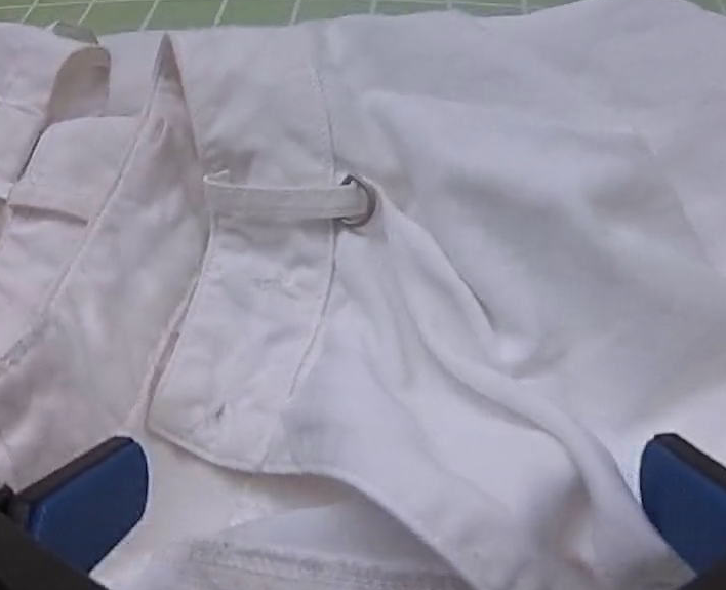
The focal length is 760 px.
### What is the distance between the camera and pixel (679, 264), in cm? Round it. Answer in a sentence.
The z-distance from the camera to pixel (679, 264) is 19 centimetres.

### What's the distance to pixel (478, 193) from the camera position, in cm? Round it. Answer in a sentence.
The camera sees pixel (478, 193) at a depth of 20 centimetres.

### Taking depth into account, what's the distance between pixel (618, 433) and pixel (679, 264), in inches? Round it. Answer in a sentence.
In the real scene, pixel (618, 433) and pixel (679, 264) are separated by 2 inches, point to point.

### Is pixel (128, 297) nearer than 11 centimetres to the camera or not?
No.

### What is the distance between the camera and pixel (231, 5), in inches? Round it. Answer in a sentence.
Looking through the camera, pixel (231, 5) is about 14 inches away.

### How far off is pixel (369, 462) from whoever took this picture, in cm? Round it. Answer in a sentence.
Seen from the camera, pixel (369, 462) lies at a depth of 15 centimetres.

